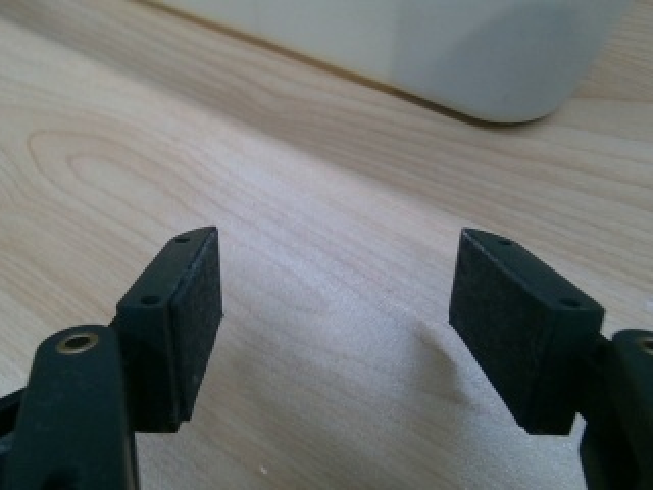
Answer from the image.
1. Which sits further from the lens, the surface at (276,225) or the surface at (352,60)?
surface at (352,60)
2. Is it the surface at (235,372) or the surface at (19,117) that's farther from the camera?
surface at (19,117)
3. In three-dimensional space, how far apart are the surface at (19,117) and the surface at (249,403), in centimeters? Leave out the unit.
14.0
